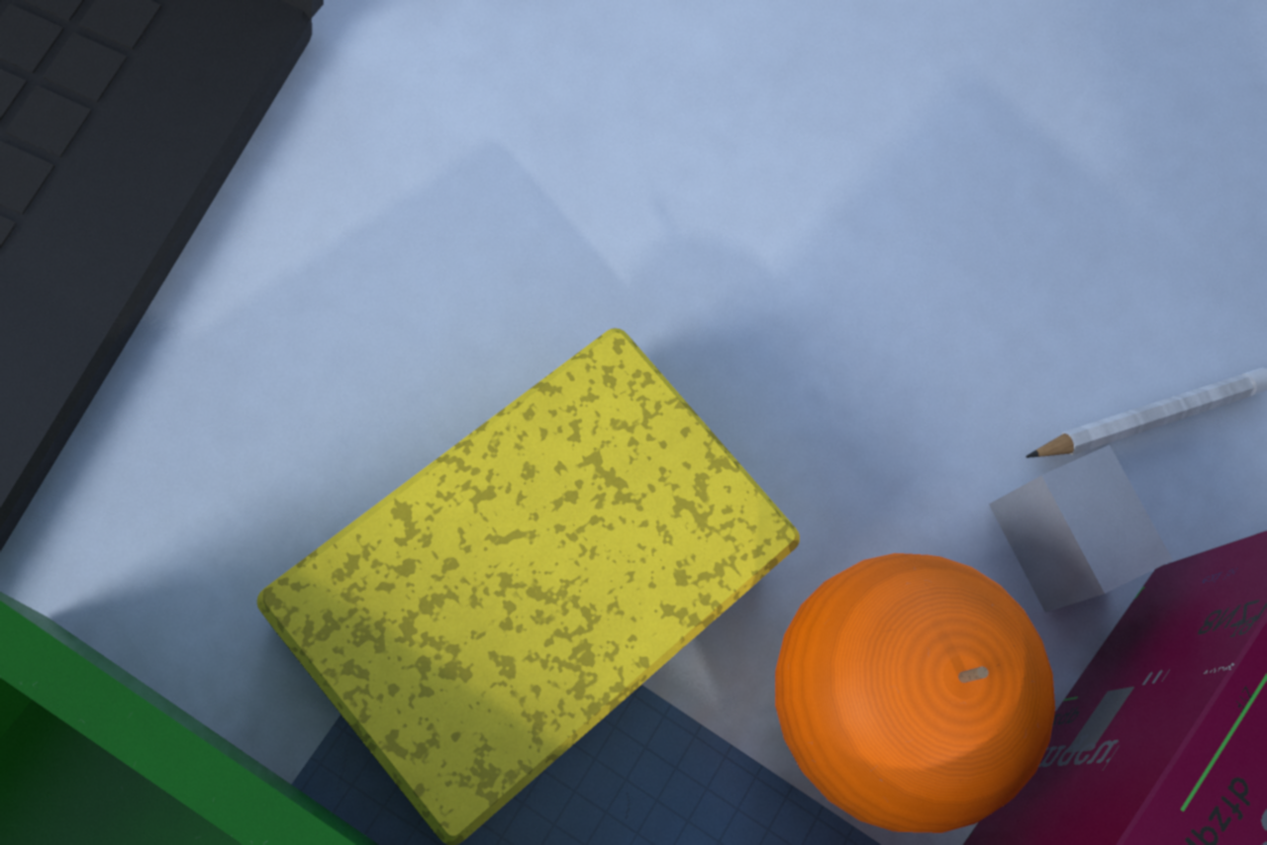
Question: What's the depth of the sponge at (528, 582) in this frame, in cm? Return JSON.
Answer: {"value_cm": 30.0}

Question: Give me the direct distance from the point at (1051, 568) to the sponge at (528, 582). In cm, please. Return JSON.
Answer: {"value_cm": 14.8}

Question: the depth at the block at (1080, 530), in cm? Return JSON.
Answer: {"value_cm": 33.1}

Question: Report the depth value at the point at (1062, 705). In cm, please. Return JSON.
Answer: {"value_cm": 34.7}

